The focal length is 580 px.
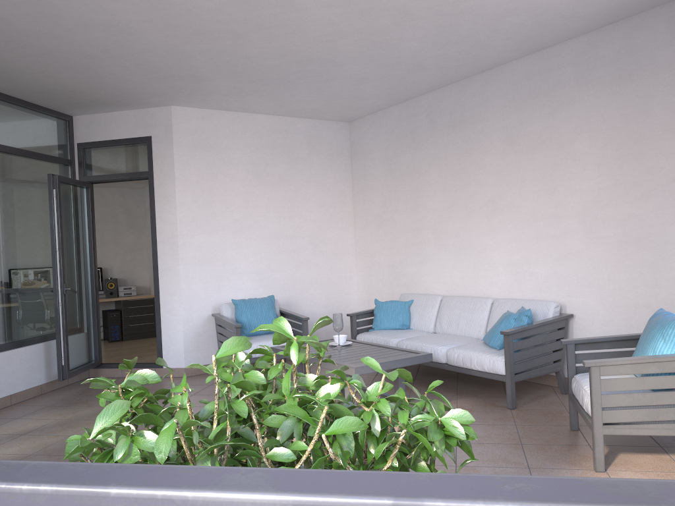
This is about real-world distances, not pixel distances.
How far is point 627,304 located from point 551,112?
1701mm

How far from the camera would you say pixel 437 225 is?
6.19m

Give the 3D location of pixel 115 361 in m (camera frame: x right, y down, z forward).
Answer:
(-3.06, 1.49, 8.04)

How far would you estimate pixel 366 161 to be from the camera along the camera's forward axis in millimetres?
7193

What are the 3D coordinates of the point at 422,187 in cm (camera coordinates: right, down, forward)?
(93, -71, 636)

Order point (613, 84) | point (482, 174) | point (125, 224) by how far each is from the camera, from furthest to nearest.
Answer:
point (125, 224), point (482, 174), point (613, 84)

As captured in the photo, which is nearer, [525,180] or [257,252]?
[525,180]

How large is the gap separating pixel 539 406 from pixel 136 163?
4.70 meters

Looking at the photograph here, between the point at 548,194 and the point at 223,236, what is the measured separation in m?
3.43

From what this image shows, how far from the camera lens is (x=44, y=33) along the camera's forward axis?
4125mm

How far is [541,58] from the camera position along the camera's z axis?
5.02 m

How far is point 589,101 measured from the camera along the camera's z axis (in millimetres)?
4661

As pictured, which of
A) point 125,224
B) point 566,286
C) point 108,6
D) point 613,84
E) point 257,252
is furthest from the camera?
point 125,224

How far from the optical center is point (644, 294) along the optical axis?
436 centimetres

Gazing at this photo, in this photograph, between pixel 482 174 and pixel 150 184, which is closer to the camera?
pixel 482 174

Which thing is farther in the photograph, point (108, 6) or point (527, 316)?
point (527, 316)

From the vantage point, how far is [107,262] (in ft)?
34.3

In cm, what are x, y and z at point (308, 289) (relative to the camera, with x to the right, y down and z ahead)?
(-36, 44, 709)

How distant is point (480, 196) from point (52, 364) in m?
4.60

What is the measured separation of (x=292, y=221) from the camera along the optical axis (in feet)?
22.9

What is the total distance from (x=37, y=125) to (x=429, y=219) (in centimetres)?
416

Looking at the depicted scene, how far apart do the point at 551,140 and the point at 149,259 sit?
7.83 meters

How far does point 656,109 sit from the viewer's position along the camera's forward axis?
422 centimetres
